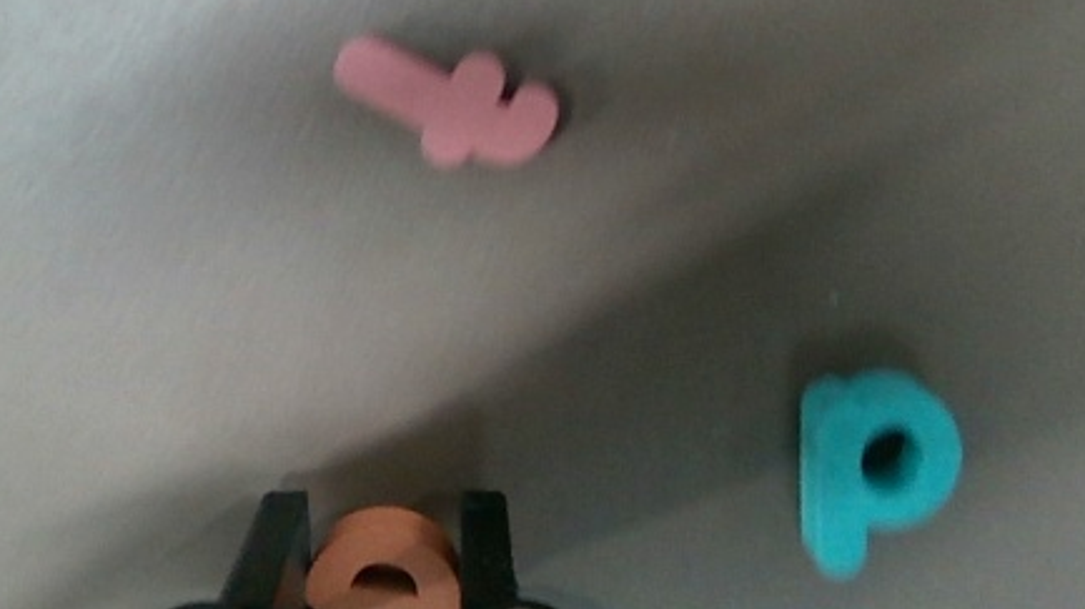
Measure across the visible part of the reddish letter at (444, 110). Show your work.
True size ≈ 1.4 cm
Edges: (437, 166), (449, 72)
Apparent size = sqrt((449 - 437)^2 + (166 - 72)^2) = 95 px
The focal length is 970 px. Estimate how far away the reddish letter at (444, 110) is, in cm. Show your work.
Depth = focal length * true size / apparent size = 970 * 1.4 / 95 = 14.3 cm
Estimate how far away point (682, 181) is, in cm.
15.5
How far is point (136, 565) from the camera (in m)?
0.163
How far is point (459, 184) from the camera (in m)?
0.154
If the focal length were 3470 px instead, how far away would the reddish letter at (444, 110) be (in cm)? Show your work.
Depth = focal length * true size / apparent size = 3470 * 1.4 / 95 = 51.1 cm
